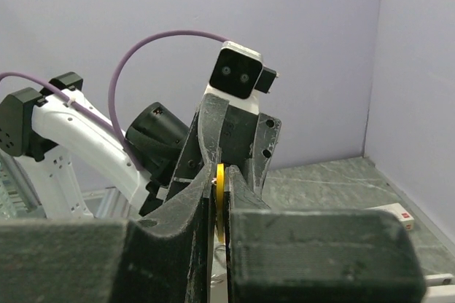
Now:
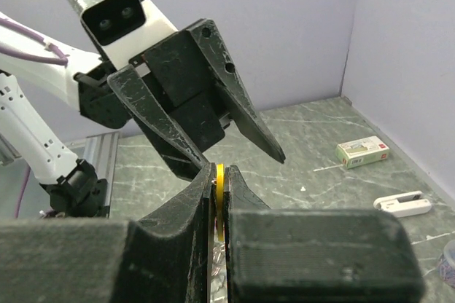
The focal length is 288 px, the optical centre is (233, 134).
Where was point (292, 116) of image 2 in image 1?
[309, 176]
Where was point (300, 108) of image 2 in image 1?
[319, 168]
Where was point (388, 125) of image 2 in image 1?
[414, 191]
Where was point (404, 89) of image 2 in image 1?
[427, 154]
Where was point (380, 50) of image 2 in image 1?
[400, 112]
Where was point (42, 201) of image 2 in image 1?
hidden
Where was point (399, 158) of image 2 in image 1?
[428, 230]
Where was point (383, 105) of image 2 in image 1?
[407, 169]
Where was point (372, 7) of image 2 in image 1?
[389, 69]
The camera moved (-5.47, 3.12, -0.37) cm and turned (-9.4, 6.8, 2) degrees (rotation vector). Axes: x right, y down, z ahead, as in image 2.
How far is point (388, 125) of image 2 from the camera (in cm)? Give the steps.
Match in image 1: (414, 191)
Lens distortion: small
With the camera's turn undone = (414, 191) rotated by (9.4, -6.8, -2) degrees = (368, 136)
Shift in x = 368 - 388 = -20 px
Pixels from centre = 368 - 233 = 135 px
Depth = (focal length * move right - pixels from centre * move ahead) / shift = (288 * (-5.47) - 135 * (-0.37)) / (-20) = (-1575.36 - (-49.95)) / (-20) = -1525.41 / (-20) = 76.3 cm
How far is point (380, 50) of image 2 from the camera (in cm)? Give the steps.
Match in image 1: (400, 112)
Lens distortion: small
With the camera's turn undone = (400, 112) rotated by (9.4, -6.8, -2) degrees = (359, 61)
Shift in x = 359 - 380 = -21 px
Pixels from centre = 359 - 233 = 126 px
Depth = (focal length * move right - pixels from centre * move ahead) / shift = (288 * (-5.47) - 126 * (-0.37)) / (-21) = (-1575.36 - (-46.62)) / (-21) = -1528.74 / (-21) = 72.8 cm
